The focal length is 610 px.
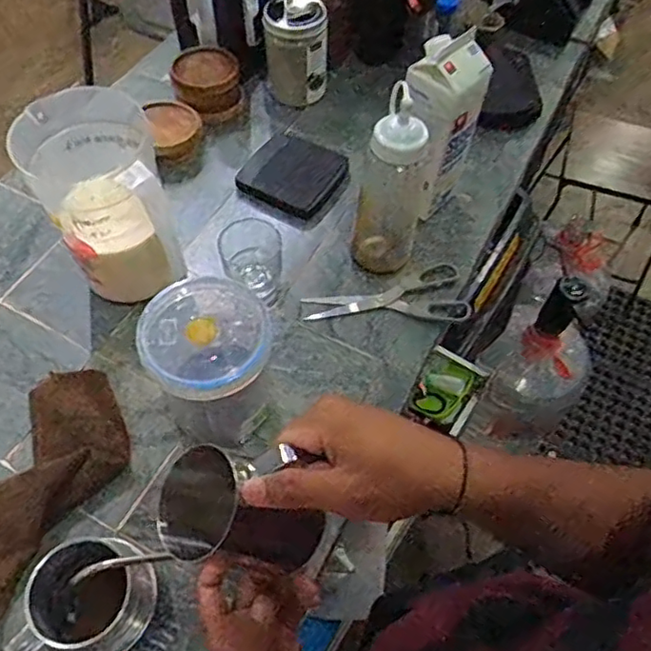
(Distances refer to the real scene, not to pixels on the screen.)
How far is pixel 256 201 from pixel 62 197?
301 millimetres

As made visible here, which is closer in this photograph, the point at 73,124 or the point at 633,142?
the point at 73,124

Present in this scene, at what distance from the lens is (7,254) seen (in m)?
0.783

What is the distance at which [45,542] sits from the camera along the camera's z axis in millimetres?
576

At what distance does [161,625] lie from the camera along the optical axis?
558 mm

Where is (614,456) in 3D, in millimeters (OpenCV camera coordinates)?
(824, 373, 1737)

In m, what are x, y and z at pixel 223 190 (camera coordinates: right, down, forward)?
(-0.143, -0.188, 0.850)

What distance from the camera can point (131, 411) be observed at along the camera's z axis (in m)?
0.665

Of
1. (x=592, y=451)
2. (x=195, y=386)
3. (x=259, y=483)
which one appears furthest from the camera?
(x=592, y=451)

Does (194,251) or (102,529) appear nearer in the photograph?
(102,529)

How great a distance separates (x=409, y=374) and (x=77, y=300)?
1.361 ft

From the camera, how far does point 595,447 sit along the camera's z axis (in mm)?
1738

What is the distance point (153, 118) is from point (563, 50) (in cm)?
71.1

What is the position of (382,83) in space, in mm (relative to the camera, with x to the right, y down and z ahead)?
(90, -387, 972)

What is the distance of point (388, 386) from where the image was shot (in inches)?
27.42

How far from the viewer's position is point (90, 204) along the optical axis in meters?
0.592

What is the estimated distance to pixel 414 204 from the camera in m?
0.804

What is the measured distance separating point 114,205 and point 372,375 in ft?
1.089

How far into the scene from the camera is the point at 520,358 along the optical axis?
1387mm

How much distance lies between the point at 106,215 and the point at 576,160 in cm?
150.9

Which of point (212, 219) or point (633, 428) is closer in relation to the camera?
point (212, 219)

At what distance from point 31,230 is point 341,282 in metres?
0.413

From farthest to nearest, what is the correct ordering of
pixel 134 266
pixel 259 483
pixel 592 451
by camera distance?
pixel 592 451
pixel 134 266
pixel 259 483
